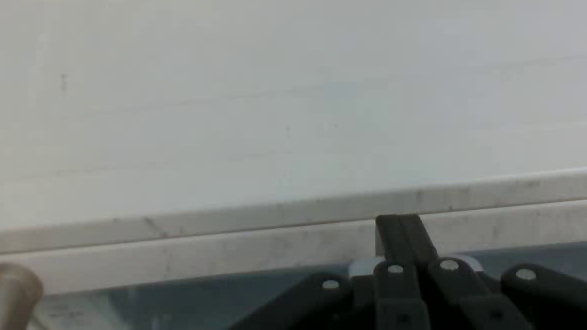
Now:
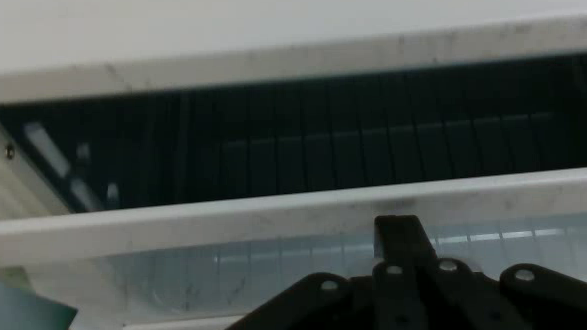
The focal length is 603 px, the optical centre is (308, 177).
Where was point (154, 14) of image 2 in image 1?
[185, 178]
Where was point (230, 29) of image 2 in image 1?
[257, 195]
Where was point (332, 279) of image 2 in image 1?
on the gripper
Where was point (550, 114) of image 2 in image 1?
hidden
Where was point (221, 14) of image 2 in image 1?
[248, 179]
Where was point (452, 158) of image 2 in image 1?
hidden
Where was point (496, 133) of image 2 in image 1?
hidden
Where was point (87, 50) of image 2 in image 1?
[123, 216]
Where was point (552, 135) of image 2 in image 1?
hidden
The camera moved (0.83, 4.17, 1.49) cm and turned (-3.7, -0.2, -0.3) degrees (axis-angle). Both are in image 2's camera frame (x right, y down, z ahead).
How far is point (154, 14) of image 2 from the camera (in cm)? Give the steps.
Match in image 1: (185, 178)
Lens distortion: small
Corrected for the turn = (185, 178) rotated by (3.7, 0.2, 0.3) degrees = (187, 138)
Disparity in y = 138 - 14 = 124 px
Pixels from centre = 138 - 177 = -39 px
Depth = (focal length * move down - pixels from centre * move ahead) / disparity = (603 * 4.17 - (-39) * 1.49) / 124 = (2514.51 - (-58.11)) / 124 = 2572.62 / 124 = 20.7 cm
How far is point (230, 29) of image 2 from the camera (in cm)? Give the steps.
Match in image 1: (257, 195)
Lens distortion: small
Corrected for the turn = (257, 195) rotated by (3.7, 0.2, 0.3) degrees = (259, 156)
Disparity in y = 156 - 29 = 127 px
Pixels from centre = 156 - 177 = -21 px
Depth = (focal length * move down - pixels from centre * move ahead) / disparity = (603 * 4.17 - (-21) * 1.49) / 127 = (2514.51 - (-31.29)) / 127 = 2545.8 / 127 = 20.0 cm
